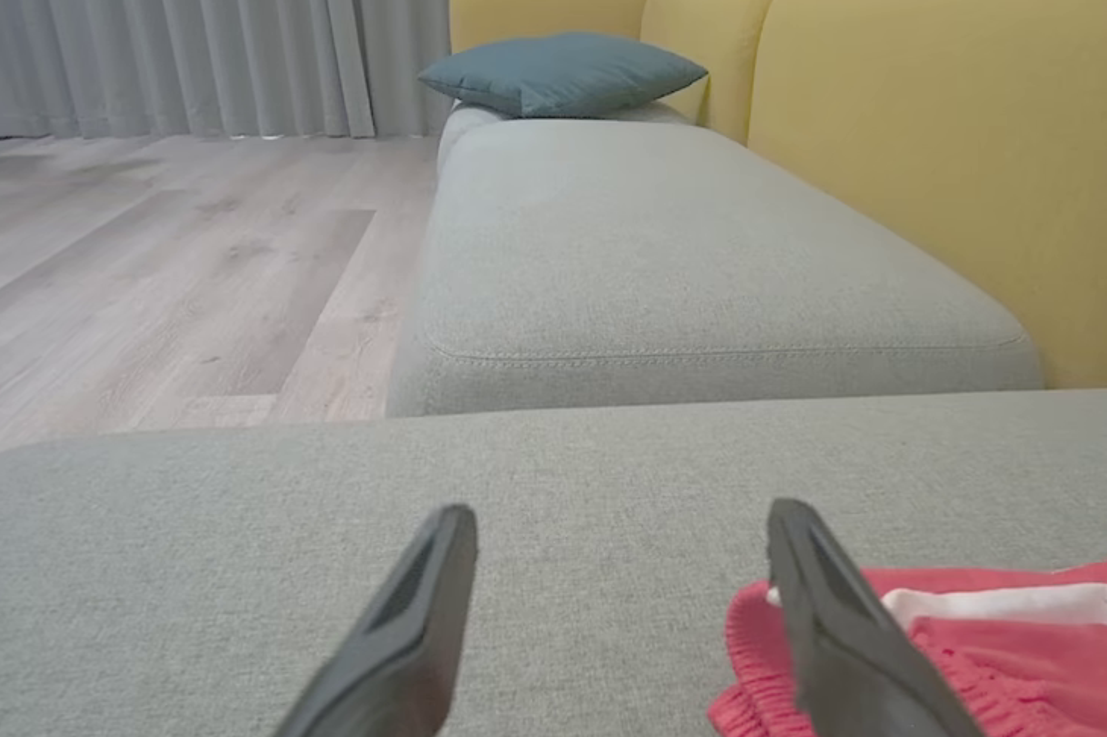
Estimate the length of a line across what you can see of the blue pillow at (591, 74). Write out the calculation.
True size ≈ 65.3 cm
Edge pixels: (420, 74), (704, 74)
Size in the image = 704 − 420 = 284 px
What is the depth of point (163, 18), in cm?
303.2
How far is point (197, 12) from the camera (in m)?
3.044
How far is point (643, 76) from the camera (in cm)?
158.5
